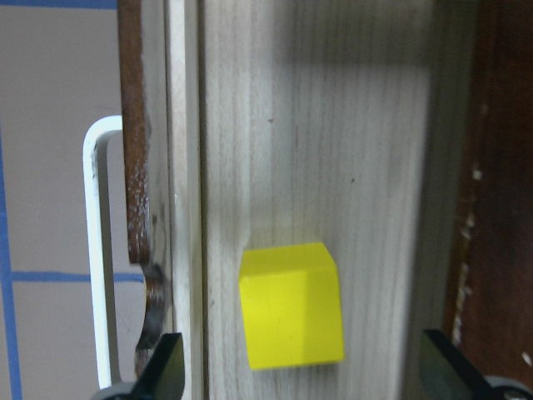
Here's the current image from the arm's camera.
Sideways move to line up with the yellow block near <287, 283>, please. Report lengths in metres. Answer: left by 0.003 meters
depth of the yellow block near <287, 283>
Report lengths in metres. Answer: about 0.188 meters
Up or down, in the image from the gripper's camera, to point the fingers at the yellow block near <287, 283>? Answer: up
